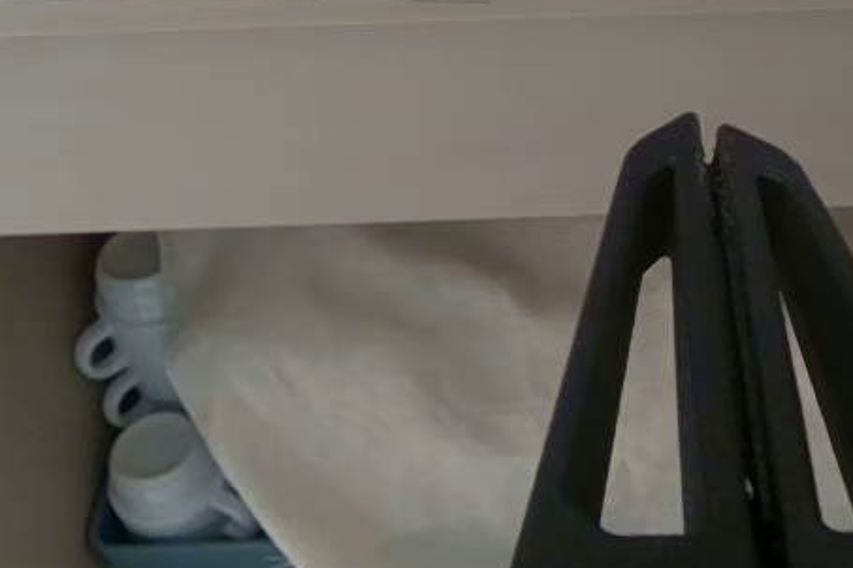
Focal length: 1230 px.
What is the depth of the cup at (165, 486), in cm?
75.0
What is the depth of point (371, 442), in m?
0.685
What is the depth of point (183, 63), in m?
0.378
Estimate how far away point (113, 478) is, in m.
0.733
